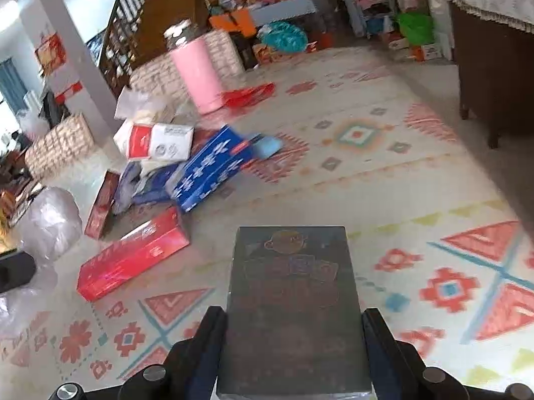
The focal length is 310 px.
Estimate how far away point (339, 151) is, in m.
0.314
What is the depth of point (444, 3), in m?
1.144
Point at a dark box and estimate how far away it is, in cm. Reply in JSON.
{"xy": [292, 350], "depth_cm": 10.4}
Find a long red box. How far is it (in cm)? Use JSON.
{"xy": [164, 234], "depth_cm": 27.0}
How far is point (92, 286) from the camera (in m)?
0.265
